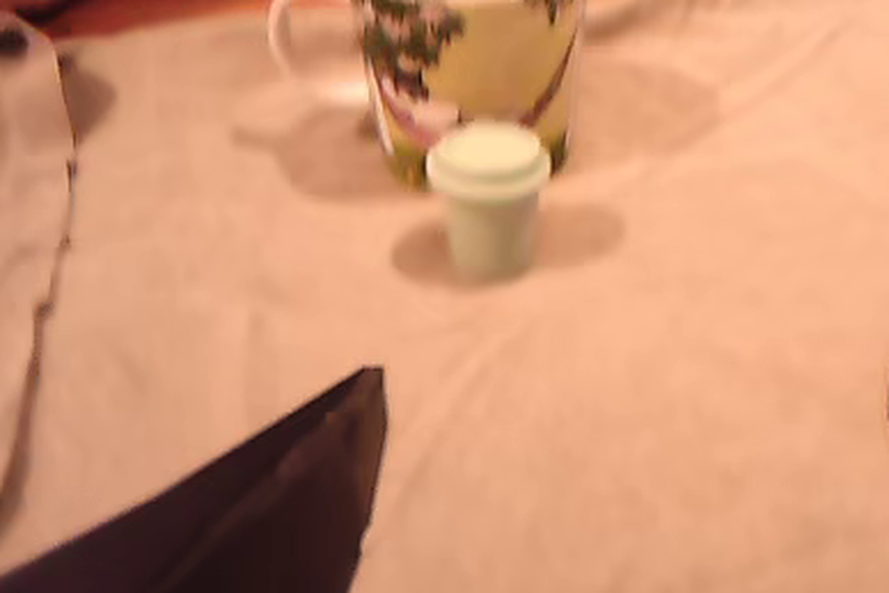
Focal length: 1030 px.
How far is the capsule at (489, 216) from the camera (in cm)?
31.7
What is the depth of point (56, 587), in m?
0.079
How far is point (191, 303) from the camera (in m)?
0.304
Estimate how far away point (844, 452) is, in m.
0.261
